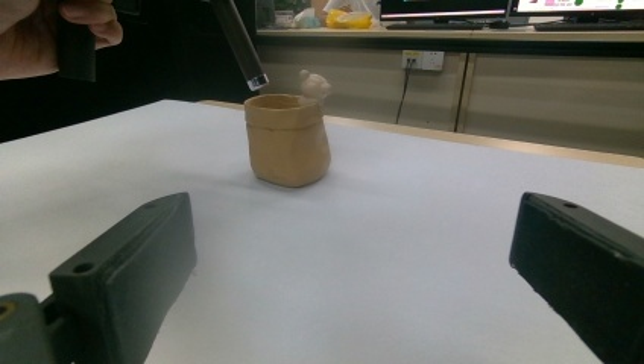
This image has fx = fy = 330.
width of the cup at (289, 150)? (Unit: metres) No need to be exact. Answer in a sentence. -> It measures about 0.07 meters.
What distance is the cup at (289, 150) from the camera at? (Unit: metres) No need to be exact. Answer in a sentence. -> I'd estimate 0.31 meters.
